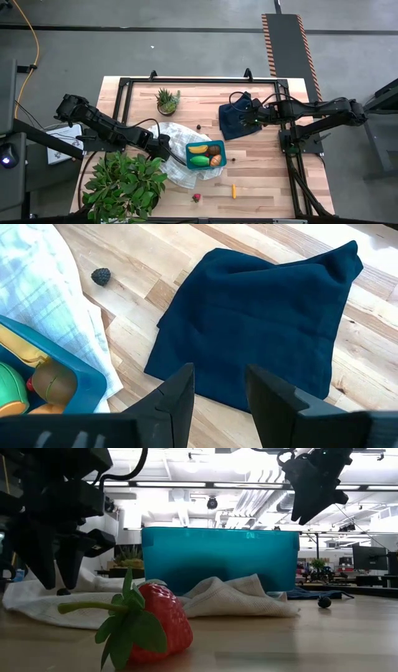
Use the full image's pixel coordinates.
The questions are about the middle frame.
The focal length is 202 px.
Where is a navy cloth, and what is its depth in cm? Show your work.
Pixel: (261, 323)
Edges: (176, 292), (336, 336)
Span in the image = sqrt((336 - 176)^2 + (336 - 292)^2) = 166 px
True span ≈ 21.7 cm
Depth = focal length * true span / span in the image = 202 * 21.7 / 166 = 26.4 cm
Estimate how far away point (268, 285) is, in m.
0.252
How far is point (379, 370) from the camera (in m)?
0.245
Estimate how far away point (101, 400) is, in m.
0.258
